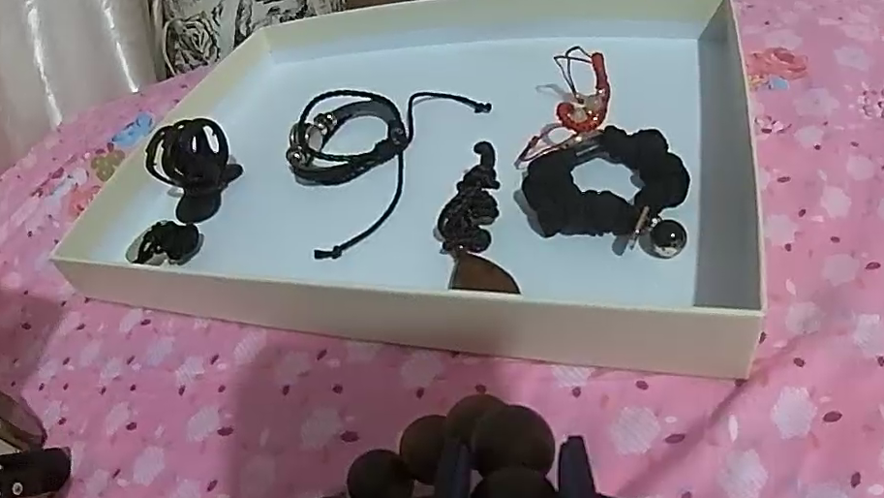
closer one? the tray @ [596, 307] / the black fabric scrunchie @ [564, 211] The tray
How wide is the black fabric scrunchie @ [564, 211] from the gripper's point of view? Roughly 6 cm
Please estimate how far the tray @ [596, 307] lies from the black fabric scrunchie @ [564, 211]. Roughly 7 cm
